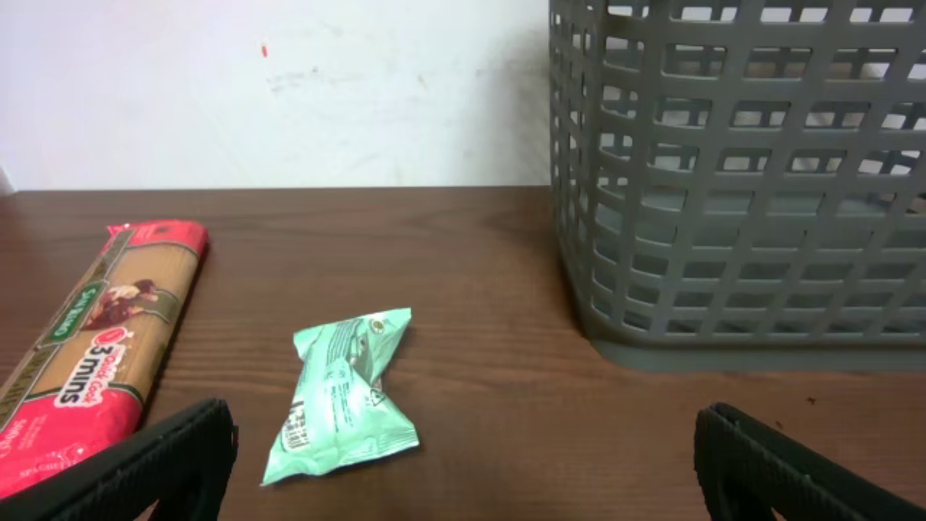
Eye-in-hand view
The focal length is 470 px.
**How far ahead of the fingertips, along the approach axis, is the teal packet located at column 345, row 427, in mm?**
115

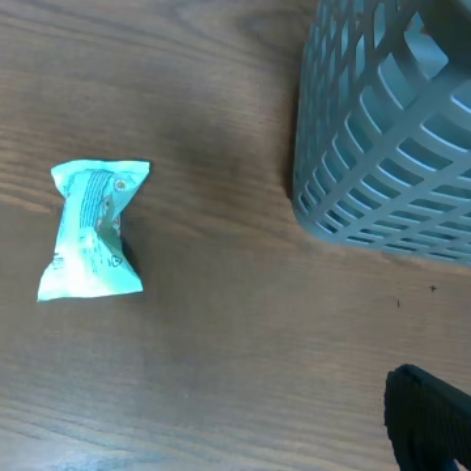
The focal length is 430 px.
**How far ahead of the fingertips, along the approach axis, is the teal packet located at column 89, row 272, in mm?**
207

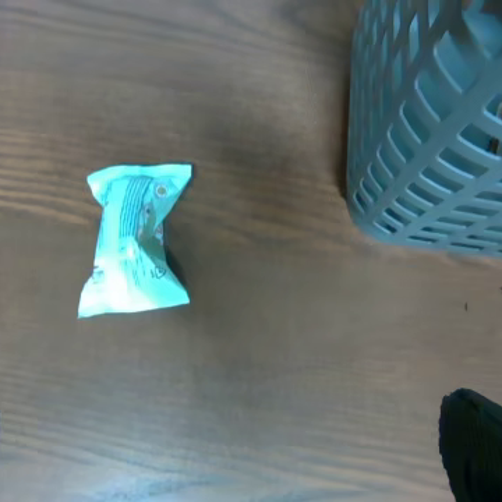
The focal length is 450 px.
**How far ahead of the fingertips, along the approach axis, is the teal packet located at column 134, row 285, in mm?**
208

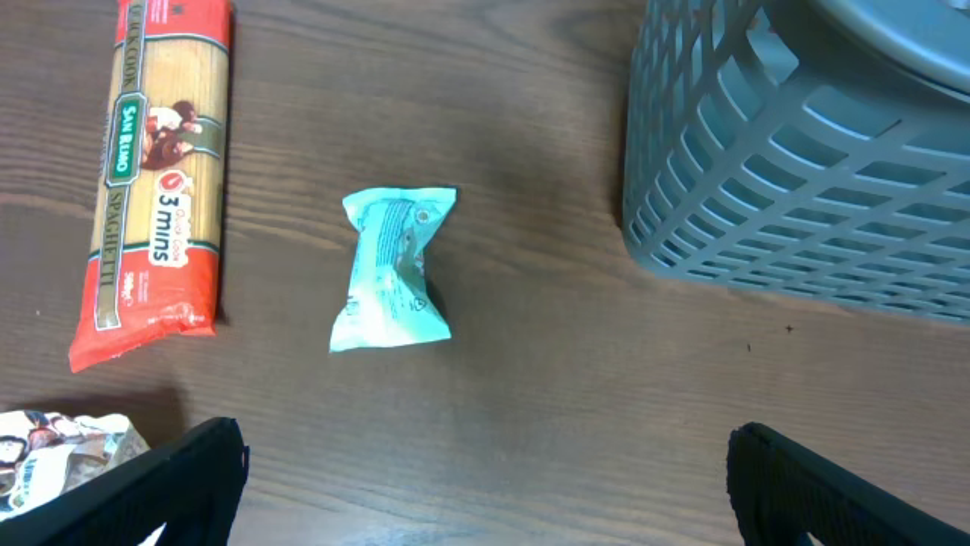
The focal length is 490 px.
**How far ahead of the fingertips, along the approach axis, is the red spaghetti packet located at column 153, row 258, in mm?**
230

